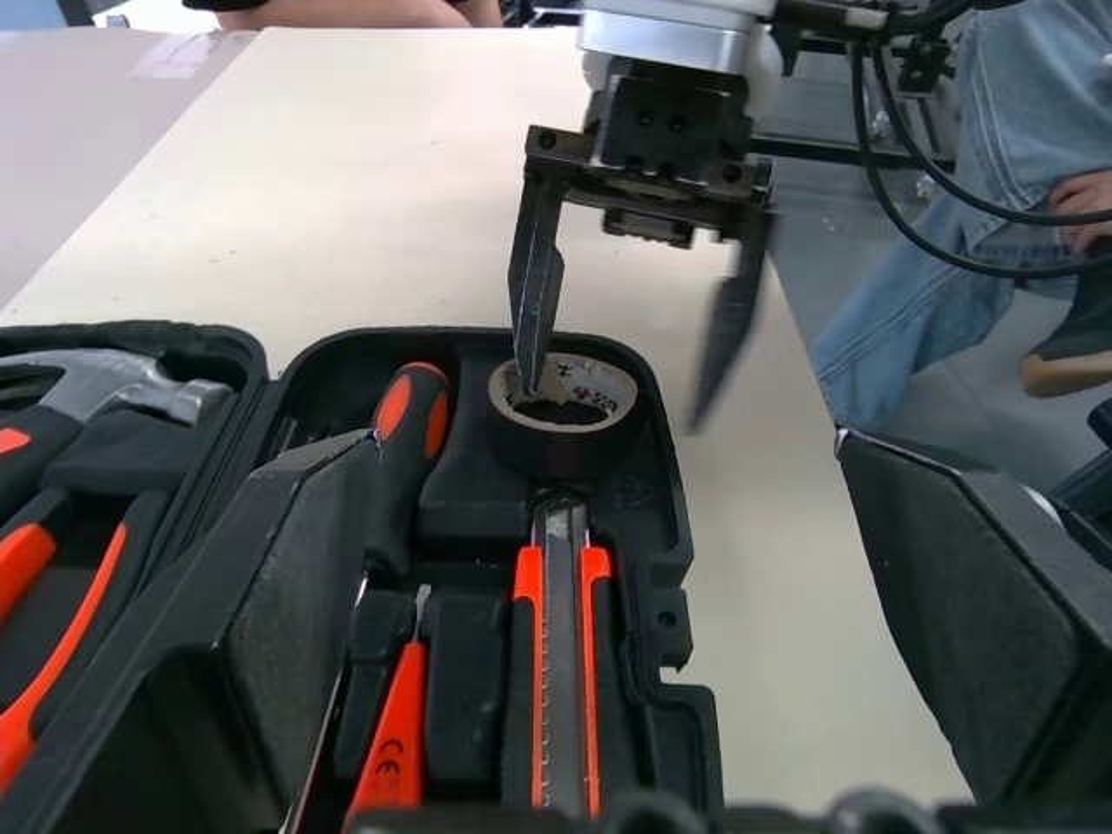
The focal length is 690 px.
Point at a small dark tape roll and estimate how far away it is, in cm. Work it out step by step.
Position in the image: (584, 386)
Endpoints: (489, 416), (635, 416)
Apparent span = 635 - 489 = 146 px
Real span ≈ 5.0 cm
Distance from the camera = focal length × real span / apparent span = 690 × 5.0 / 146 = 23.6 cm
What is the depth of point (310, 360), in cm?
25.9
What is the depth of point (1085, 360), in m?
0.804
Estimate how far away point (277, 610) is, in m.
0.066
